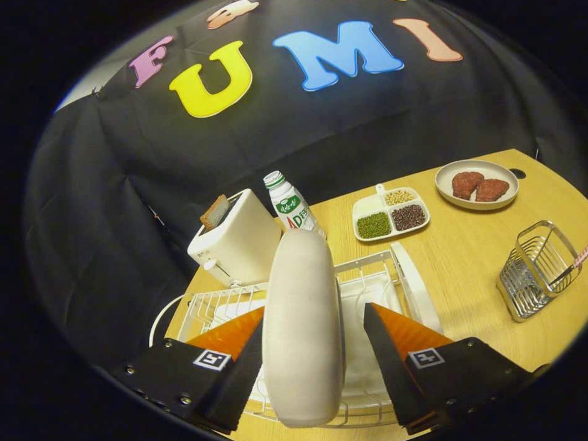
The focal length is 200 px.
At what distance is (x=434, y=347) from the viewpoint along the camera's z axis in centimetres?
6.2

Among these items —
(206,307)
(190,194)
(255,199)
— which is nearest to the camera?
(206,307)

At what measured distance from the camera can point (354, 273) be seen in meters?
0.311

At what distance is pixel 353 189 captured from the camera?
64.3 cm

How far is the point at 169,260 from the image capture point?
0.820 meters

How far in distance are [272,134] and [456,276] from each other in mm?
612

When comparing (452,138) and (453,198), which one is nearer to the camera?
(453,198)

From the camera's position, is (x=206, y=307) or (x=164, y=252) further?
(x=164, y=252)

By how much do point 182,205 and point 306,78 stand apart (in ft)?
2.253

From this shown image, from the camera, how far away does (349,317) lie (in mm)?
240

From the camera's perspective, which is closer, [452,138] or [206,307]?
[206,307]

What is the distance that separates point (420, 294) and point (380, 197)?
0.365 m

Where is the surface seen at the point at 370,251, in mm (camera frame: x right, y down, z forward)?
(136, 65, 344)

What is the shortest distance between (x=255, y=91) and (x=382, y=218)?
55.9 centimetres

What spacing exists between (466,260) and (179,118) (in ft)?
2.922

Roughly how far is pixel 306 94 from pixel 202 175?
46.0 cm

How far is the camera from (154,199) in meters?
0.743

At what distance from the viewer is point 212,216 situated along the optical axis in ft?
1.305

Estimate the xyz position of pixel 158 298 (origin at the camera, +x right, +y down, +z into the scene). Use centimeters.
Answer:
(-62.4, 37.8, 70.0)

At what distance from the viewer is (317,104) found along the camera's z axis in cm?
51.2

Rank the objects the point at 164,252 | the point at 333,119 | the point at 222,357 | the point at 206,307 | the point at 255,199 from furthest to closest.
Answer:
the point at 164,252 → the point at 333,119 → the point at 255,199 → the point at 206,307 → the point at 222,357

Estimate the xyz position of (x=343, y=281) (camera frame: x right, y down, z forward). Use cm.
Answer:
(7.8, 11.3, 30.7)

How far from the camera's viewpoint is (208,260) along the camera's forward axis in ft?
1.098
